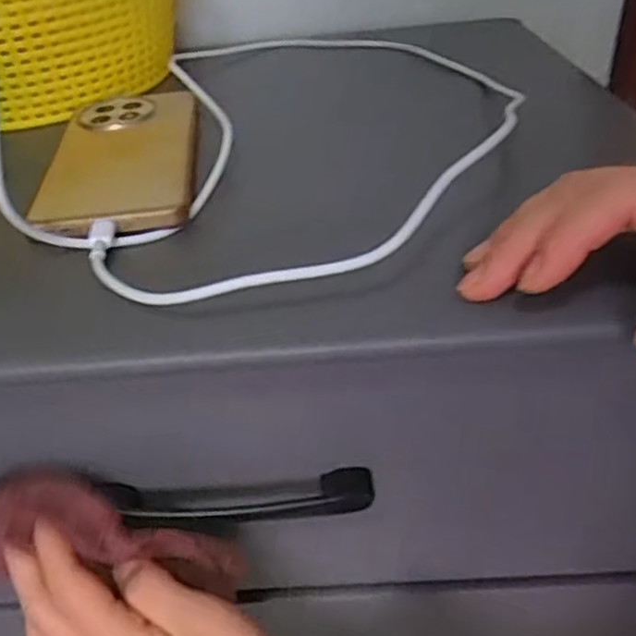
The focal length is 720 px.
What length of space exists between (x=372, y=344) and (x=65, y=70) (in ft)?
0.943

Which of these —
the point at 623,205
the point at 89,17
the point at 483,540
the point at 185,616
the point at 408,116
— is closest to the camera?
the point at 623,205

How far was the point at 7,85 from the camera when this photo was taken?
419mm

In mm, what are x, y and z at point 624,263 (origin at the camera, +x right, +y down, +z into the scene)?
(112, -21, 286)

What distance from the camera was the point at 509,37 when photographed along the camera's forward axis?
566mm

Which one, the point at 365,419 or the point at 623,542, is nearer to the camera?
the point at 365,419

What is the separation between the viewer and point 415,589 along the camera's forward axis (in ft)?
1.275

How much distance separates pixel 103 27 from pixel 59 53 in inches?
1.27

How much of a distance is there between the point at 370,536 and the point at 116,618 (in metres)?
0.133

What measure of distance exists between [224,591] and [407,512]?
0.099 meters

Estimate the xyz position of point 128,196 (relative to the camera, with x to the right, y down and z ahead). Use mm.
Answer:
(-92, -59, 336)

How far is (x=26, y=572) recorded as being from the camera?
30.3cm

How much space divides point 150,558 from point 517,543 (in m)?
0.181

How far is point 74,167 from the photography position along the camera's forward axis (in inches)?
14.75

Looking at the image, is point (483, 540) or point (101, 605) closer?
point (101, 605)

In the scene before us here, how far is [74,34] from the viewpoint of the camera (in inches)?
16.44

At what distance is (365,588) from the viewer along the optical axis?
0.385 meters

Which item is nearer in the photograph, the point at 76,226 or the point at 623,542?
the point at 76,226

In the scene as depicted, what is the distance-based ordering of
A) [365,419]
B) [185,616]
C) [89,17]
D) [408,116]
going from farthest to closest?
[408,116] → [89,17] → [365,419] → [185,616]

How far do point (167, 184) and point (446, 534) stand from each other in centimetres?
21.9

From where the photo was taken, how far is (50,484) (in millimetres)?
299

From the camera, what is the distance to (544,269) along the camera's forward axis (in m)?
0.256

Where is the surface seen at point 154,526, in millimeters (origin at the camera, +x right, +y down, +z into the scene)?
(-73, 91, 315)
